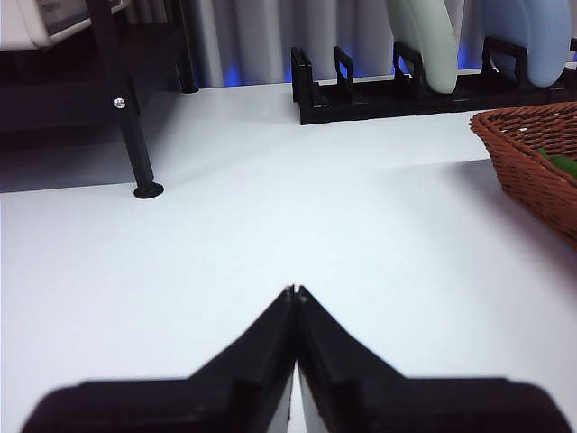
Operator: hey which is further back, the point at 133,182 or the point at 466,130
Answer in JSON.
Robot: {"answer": "point at 466,130"}
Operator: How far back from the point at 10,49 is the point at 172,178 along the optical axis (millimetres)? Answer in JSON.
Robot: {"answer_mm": 105}
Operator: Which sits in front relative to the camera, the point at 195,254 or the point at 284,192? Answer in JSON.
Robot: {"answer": "point at 195,254"}
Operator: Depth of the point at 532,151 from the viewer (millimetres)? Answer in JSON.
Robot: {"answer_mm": 308}
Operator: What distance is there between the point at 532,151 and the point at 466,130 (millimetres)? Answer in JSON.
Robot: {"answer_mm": 228}
